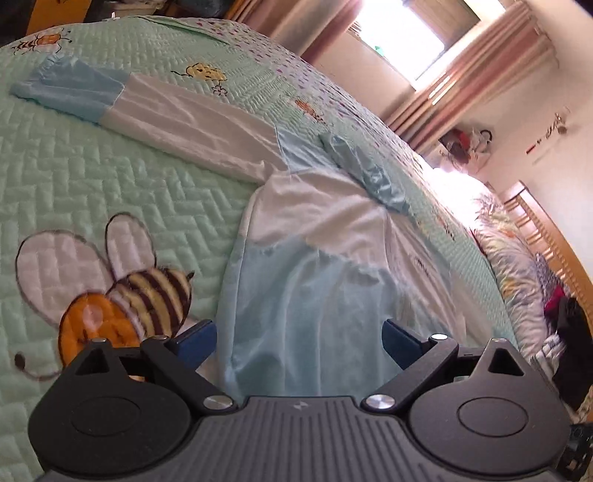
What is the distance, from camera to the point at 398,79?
1966mm

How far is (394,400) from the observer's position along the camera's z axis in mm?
61

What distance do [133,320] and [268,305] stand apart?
0.10 meters

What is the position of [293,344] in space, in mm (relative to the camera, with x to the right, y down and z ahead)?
(-4, 67, 208)

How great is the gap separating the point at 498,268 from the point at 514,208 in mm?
954

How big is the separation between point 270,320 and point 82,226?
6.24 inches

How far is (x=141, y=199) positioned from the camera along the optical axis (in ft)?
0.65

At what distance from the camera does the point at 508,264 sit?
980 millimetres

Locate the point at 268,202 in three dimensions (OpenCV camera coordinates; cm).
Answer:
(-3.3, -5.8, 28.8)

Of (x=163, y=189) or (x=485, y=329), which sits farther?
(x=485, y=329)

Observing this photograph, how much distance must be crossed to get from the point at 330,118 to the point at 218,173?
55.7 centimetres

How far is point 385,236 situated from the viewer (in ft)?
1.44

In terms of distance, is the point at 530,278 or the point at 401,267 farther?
the point at 530,278

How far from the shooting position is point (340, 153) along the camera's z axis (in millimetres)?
519

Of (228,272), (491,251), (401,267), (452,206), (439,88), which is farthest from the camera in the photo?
(439,88)

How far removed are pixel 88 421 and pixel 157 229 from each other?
0.569 ft

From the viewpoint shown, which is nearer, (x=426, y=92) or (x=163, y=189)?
(x=163, y=189)

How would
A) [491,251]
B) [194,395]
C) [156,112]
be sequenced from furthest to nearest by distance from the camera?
[491,251], [156,112], [194,395]

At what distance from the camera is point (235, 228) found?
0.25m

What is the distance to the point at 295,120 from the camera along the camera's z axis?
1.697ft

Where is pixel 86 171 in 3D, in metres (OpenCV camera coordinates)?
(-0.176, -0.071, 0.171)

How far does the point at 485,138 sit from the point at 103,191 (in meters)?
2.91

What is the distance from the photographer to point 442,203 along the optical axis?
1128 mm
